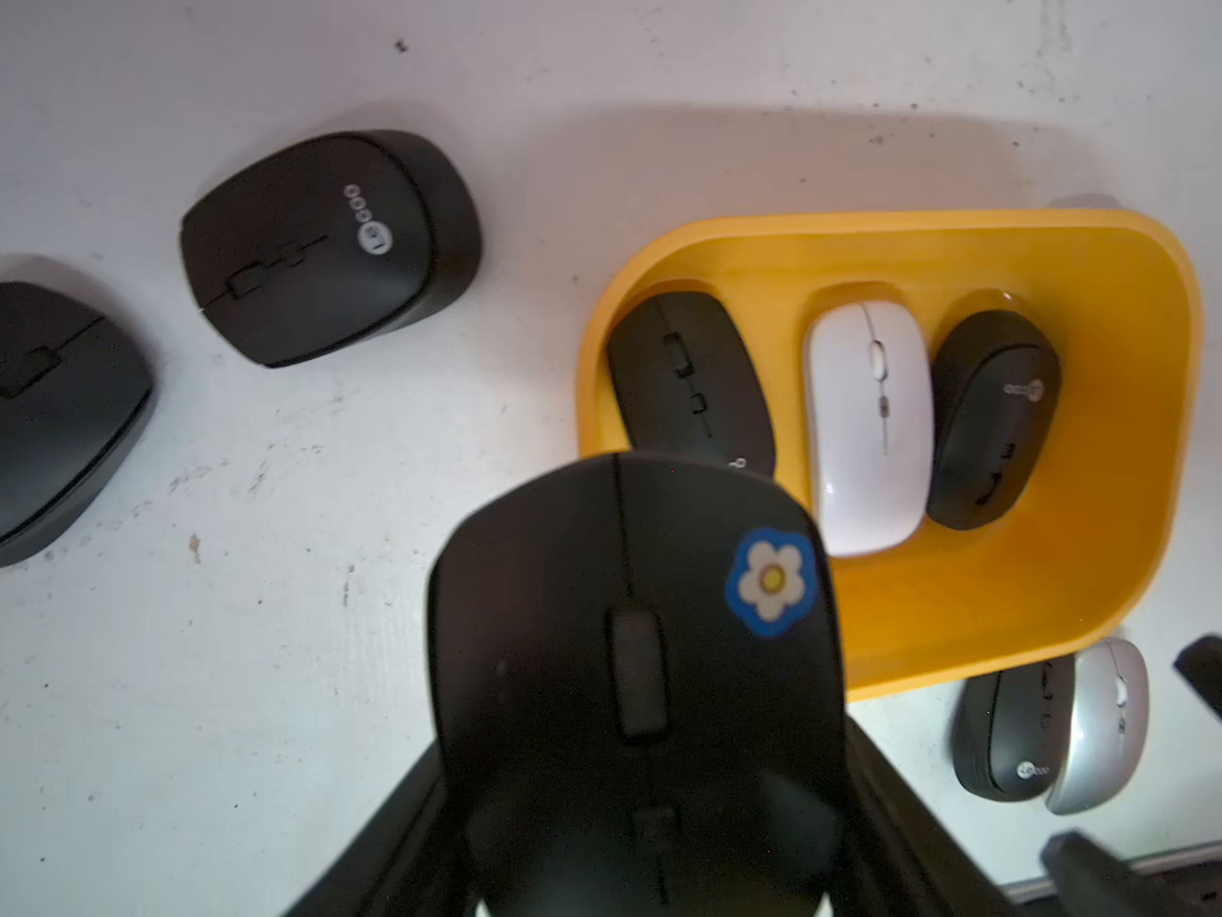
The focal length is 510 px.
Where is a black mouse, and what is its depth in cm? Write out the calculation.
Location: (331, 246)
Endpoints: (192, 291), (468, 193)
Size in the image = sqrt((468 - 192)**2 + (291 - 193)**2) = 293 px
Physical size ~ 9.7 cm
Depth = focal length * physical size / size in the image = 510 * 9.7 / 293 = 16.9 cm
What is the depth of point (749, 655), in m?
0.072
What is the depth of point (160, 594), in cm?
20.1
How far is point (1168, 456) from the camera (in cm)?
21.9
